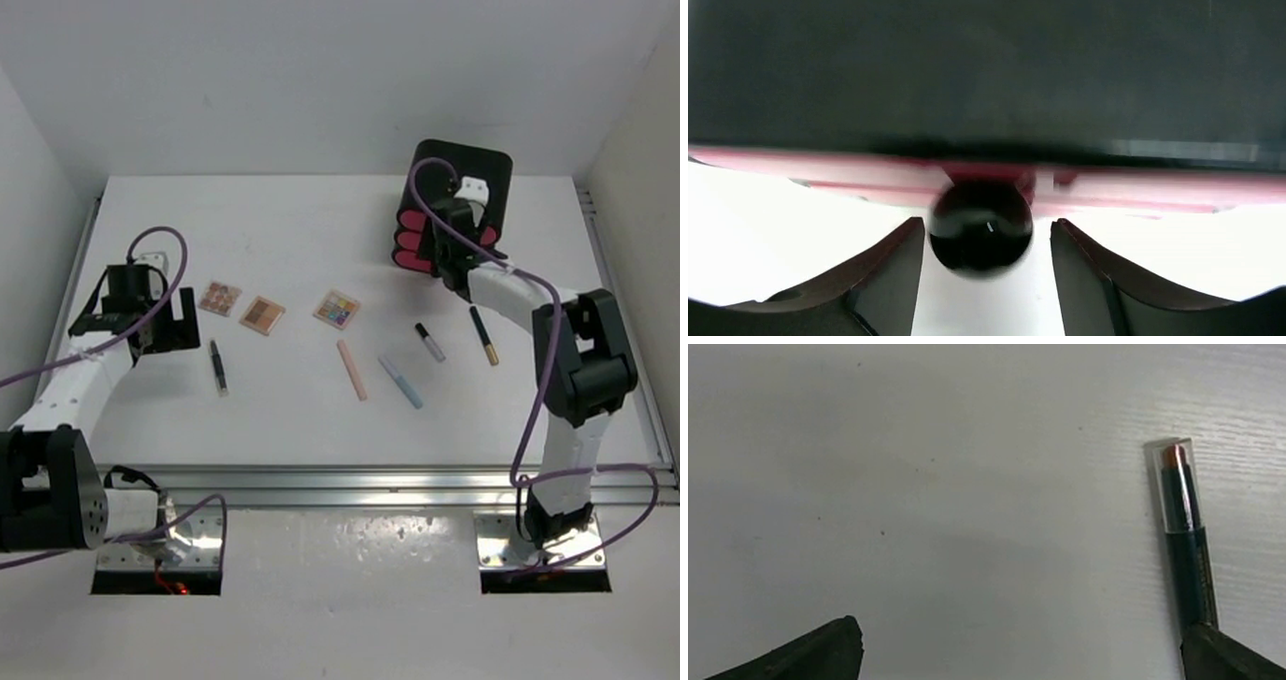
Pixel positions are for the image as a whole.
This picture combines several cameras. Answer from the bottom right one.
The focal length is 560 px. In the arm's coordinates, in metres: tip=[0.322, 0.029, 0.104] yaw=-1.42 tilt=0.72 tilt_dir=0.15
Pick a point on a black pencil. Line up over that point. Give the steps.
Black pencil: pixel (1184, 554)
Spot straight below the gripper: (1029, 571)
Offset right in the image ≈ 0.065 m
Offset up in the image ≈ 0.008 m
Image right, in the arm's axes = (cos(yaw), sin(yaw)) = (cos(-1.42), sin(-1.42)) = (0.150, -0.989)
Image up, in the arm's axes = (-sin(yaw), cos(yaw)) = (0.989, 0.150)
Move = offset right · image right + offset up · image up = 0.065 · (0.150, -0.989) + 0.008 · (0.989, 0.150) = (0.018, -0.063) m
New position = tip + move = (0.322, 0.029) + (0.018, -0.063) = (0.340, -0.034) m
Length of the move = √(0.018² + (-0.063)²) = 0.066 m
Already lined up (within 0.02 m)? 0.066 ≥ 0.02, so no
